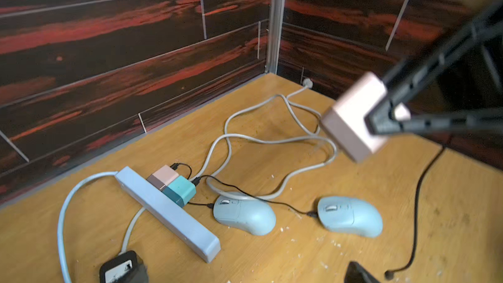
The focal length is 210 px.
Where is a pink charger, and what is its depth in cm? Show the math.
Location: (162, 175)
Edges: (153, 184), (172, 169)
Size in the image = √((172 - 153)² + (184 - 169)²) = 24 px
True size ≈ 4.1 cm
Distance = focal length · true size / size in the image = 210 · 4.1 / 24 = 35.9 cm
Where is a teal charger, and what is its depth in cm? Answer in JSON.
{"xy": [181, 191], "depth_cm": 35.5}
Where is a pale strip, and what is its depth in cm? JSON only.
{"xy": [169, 213], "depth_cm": 32.3}
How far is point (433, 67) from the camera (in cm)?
12.2
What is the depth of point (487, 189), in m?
0.410
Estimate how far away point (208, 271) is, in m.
0.312
